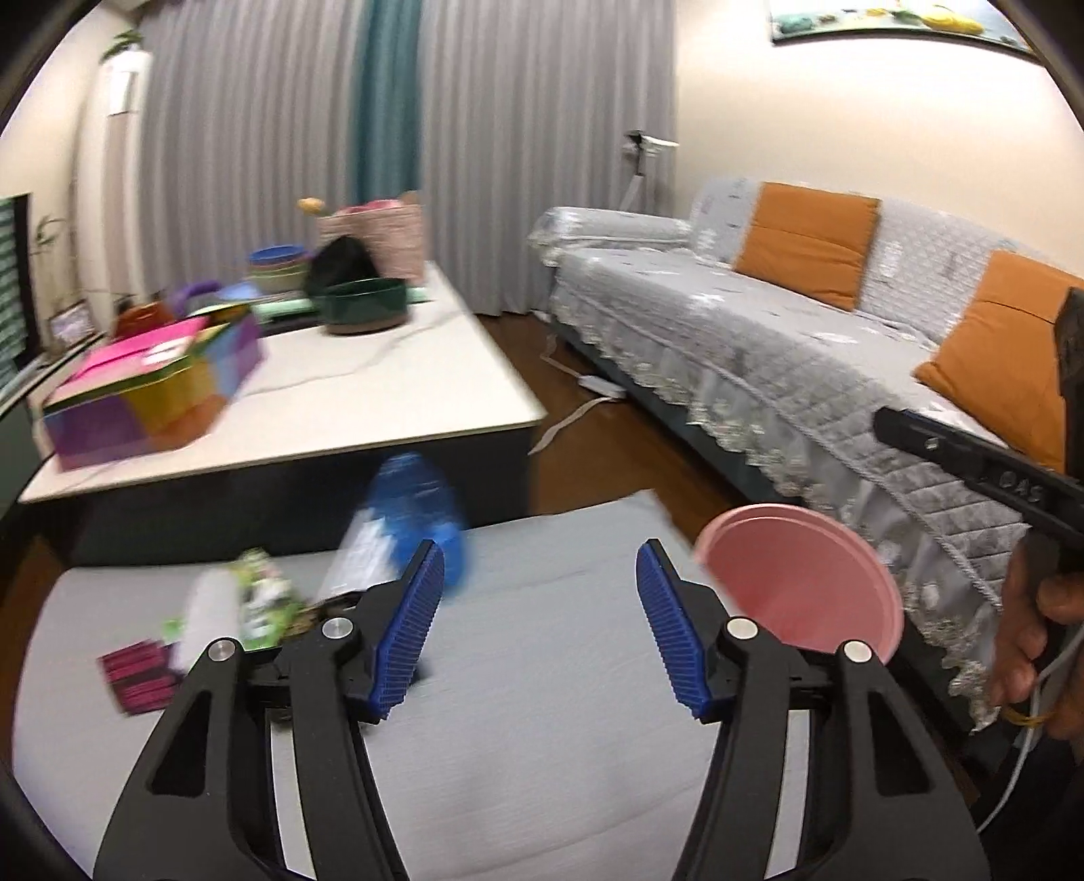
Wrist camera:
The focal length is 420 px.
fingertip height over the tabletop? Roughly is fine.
157 millimetres
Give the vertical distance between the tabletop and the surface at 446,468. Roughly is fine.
67 millimetres
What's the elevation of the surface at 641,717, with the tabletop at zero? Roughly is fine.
0 millimetres
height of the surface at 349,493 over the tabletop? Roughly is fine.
57 millimetres
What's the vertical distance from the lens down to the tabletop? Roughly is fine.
256 millimetres
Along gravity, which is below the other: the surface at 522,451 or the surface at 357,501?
the surface at 357,501
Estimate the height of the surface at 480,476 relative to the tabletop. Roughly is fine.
53 millimetres
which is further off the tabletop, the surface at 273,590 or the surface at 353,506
the surface at 353,506
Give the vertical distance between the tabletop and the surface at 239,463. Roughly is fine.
97 millimetres
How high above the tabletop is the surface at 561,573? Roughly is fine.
0 millimetres
